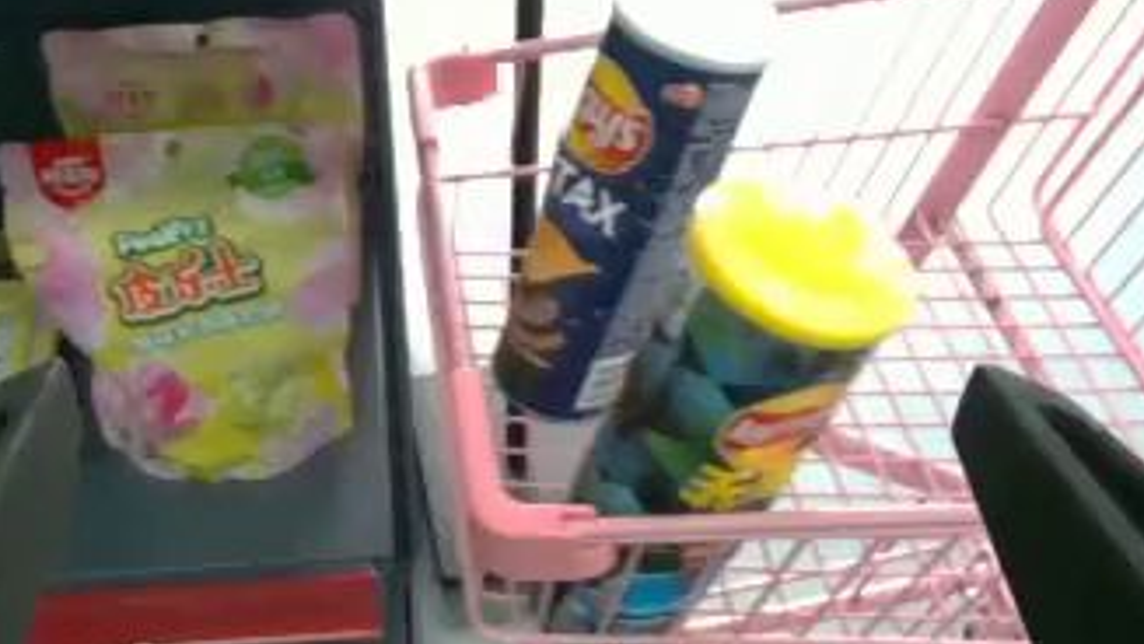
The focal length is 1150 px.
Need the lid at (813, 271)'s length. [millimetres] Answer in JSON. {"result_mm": 65}
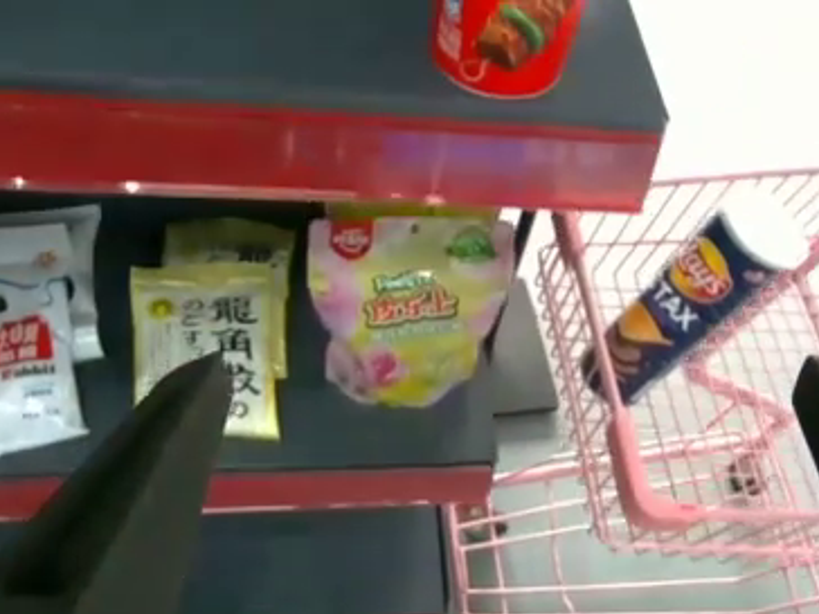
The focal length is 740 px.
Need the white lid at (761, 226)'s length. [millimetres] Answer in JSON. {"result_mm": 65}
